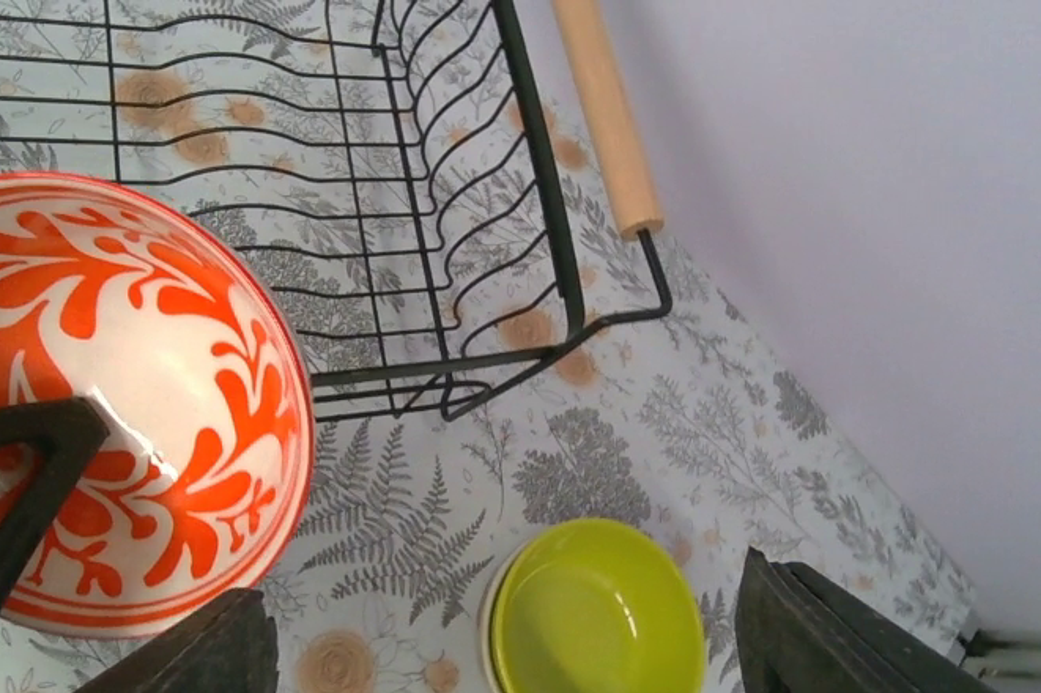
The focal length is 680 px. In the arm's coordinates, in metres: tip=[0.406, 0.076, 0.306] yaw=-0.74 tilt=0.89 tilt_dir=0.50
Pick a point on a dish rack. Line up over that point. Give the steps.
Dish rack: pixel (331, 122)
Spot straight below the gripper: (302, 647)
Offset right in the image ≈ -0.017 m (as if seen from straight overhead; perspective puts the point's pixel right of the landing spot)
Offset up in the image ≈ 0.335 m
Image right, in the arm's axes = (cos(yaw), sin(yaw)) = (cos(-0.74), sin(-0.74)) = (0.738, -0.674)
Image up, in the arm's axes = (-sin(yaw), cos(yaw)) = (0.674, 0.738)
Move = offset right × image right + offset up × image up = -0.017 × (0.738, -0.674) + 0.335 × (0.674, 0.738) = (0.213, 0.259) m
Goal = tip + move = (0.406, 0.076) + (0.213, 0.259) = (0.619, 0.335) m
Length of the move = √(0.213² + 0.259²) = 0.335 m
Lined up to begin with (within 0.02 m)? 0.335 ≥ 0.02, so no
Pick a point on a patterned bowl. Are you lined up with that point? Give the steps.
Patterned bowl: pixel (38, 290)
Spot straight below the gripper: (302, 647)
Offset right in the image ≈ -0.098 m
Offset up in the image ≈ 0.088 m
Image right, in the arm's axes = (cos(yaw), sin(yaw)) = (cos(-0.74), sin(-0.74)) = (0.738, -0.674)
Image up, in the arm's axes = (-sin(yaw), cos(yaw)) = (0.674, 0.738)
Move = offset right × image right + offset up × image up = -0.098 × (0.738, -0.674) + 0.088 × (0.674, 0.738) = (-0.013, 0.131) m
Goal = tip + move = (0.406, 0.076) + (-0.013, 0.131) = (0.393, 0.207) m
Length of the move = √((-0.013)² + 0.131²) = 0.132 m
Lined up (within 0.02 m)? 0.132 ≥ 0.02, so no
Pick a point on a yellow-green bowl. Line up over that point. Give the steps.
Yellow-green bowl: pixel (596, 615)
Spot straight below the gripper: (302, 647)
Offset right in the image ≈ 0.152 m
Offset up in the image ≈ 0.018 m
Image right, in the arm's axes = (cos(yaw), sin(yaw)) = (cos(-0.74), sin(-0.74)) = (0.738, -0.674)
Image up, in the arm's axes = (-sin(yaw), cos(yaw)) = (0.674, 0.738)
Move = offset right × image right + offset up × image up = 0.152 × (0.738, -0.674) + 0.018 × (0.674, 0.738) = (0.124, -0.089) m
Goal = tip + move = (0.406, 0.076) + (0.124, -0.089) = (0.530, -0.013) m
Length of the move = √(0.124² + (-0.089)²) = 0.153 m
Lined up to begin with (within 0.02 m)? 0.153 ≥ 0.02, so no
